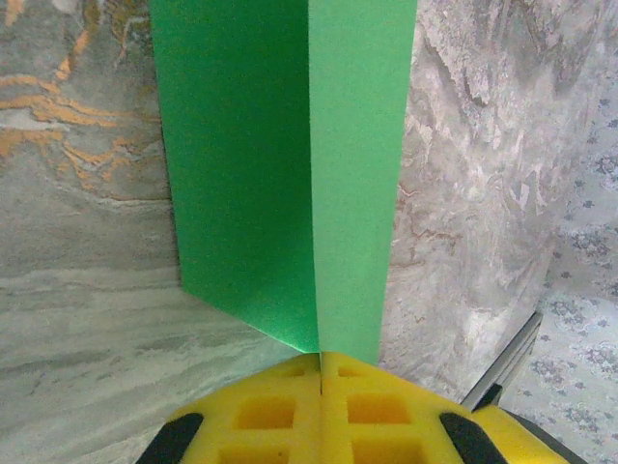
I wonder if the point at (x=452, y=152) is further away from the camera than the point at (x=320, y=361). Return JSON.

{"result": true}

Check whether the distance from the camera to the point at (x=65, y=107) exceeds 2.1 inches. Return JSON.

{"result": true}

In three-dimensional space, how far apart are the point at (x=239, y=201) and the point at (x=601, y=362)? Use inches. Return JSON.

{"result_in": 28.0}

How far away does the point at (x=601, y=362) sit from the point where this was shot? Use inches. Return JSON.

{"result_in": 22.8}

The point at (x=320, y=361) from the point at (x=452, y=152), distance? Use inches. Return JSON.

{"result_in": 5.7}

Looking at this photo, what's the depth of the point at (x=97, y=336)? Use inches. Return JSON.

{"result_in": 3.3}

At what distance from the camera does the point at (x=239, y=201) appear? Use inches. Return JSON.

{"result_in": 2.9}

